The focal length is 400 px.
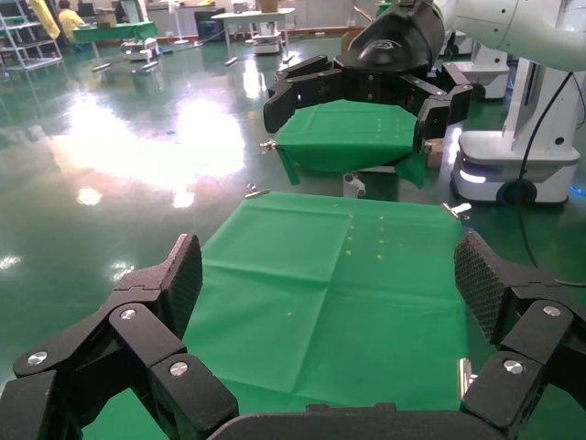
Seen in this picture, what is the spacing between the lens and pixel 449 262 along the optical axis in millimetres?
921

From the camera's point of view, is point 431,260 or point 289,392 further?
point 431,260

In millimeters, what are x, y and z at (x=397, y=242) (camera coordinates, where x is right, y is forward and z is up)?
(261, 985, -56)

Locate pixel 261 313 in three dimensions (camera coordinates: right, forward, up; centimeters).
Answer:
(-6.2, 78.2, -18.3)

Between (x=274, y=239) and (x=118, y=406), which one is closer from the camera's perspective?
(x=118, y=406)

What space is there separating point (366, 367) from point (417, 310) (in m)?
0.181

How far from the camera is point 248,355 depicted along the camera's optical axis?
69.6cm

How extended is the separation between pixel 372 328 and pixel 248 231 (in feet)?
1.360

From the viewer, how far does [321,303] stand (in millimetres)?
802

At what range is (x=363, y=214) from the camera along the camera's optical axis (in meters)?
1.093

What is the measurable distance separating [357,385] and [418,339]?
157 millimetres

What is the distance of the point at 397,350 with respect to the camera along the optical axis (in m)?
0.707

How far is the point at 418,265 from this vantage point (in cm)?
91.2

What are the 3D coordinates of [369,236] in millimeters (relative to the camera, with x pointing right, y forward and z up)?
(194, 1004, -43)

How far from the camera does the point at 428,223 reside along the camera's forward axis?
106.3 centimetres

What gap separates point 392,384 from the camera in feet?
2.122

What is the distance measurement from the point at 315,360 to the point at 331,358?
0.097ft

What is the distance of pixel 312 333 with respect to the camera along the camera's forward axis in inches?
29.05

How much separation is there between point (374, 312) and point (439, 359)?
149mm

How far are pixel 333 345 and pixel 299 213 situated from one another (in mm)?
454
